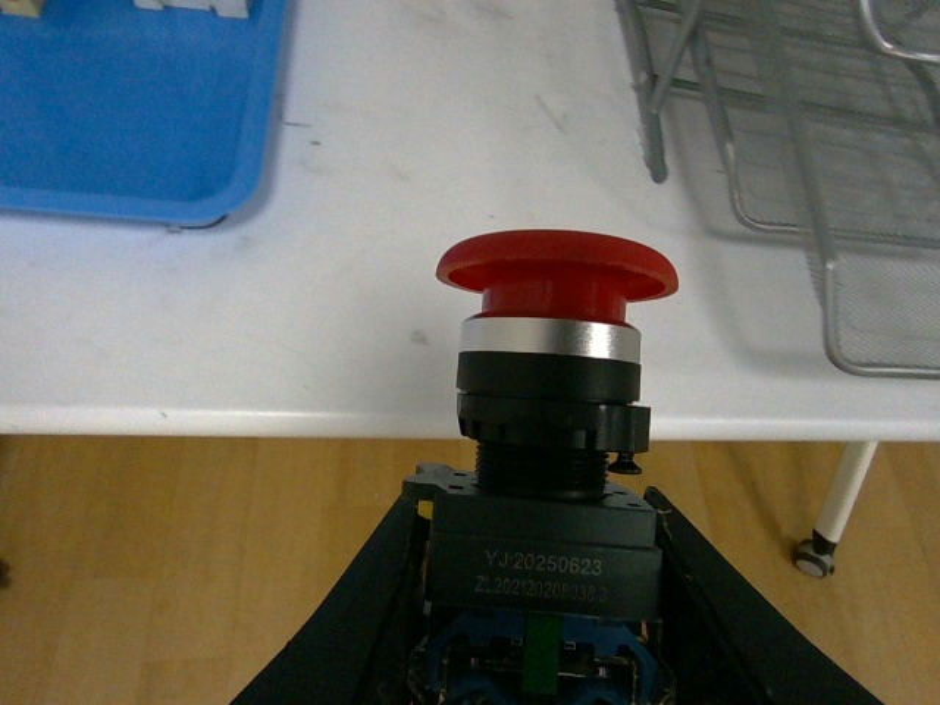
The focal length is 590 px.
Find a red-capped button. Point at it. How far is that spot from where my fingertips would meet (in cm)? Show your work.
Where the fingertips would meet: pixel (521, 484), depth ≈ 10.2 cm
Red-capped button: pixel (576, 275), depth ≈ 8.1 cm
Forward = object depth - fingertip depth = 8.1 - 10.2 = -2.1 cm
Right of the fingertips ≈ 0.6 cm
Down from the fingertips ≈ -3.3 cm
Distance = √(forward² + right² + down²) = √((-2.1)² + 0.6² + (-3.3)²) = 4.0 cm
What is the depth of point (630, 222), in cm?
35.6
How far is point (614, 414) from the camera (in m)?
0.082
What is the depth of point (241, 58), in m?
0.350
